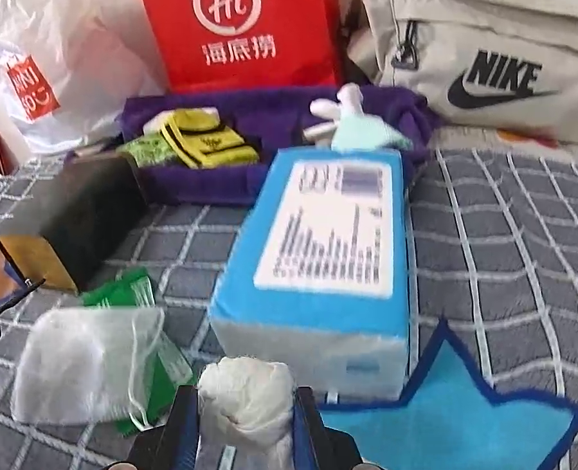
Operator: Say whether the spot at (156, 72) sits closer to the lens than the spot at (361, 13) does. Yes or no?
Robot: no
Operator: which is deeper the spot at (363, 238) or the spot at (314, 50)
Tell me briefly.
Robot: That would be the spot at (314, 50).
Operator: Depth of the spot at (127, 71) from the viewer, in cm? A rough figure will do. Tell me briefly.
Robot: Its depth is about 49 cm.
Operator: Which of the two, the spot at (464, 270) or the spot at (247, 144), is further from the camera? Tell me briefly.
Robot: The spot at (247, 144) is farther.
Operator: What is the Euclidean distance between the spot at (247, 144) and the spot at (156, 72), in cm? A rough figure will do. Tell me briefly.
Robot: Roughly 26 cm in a straight line.
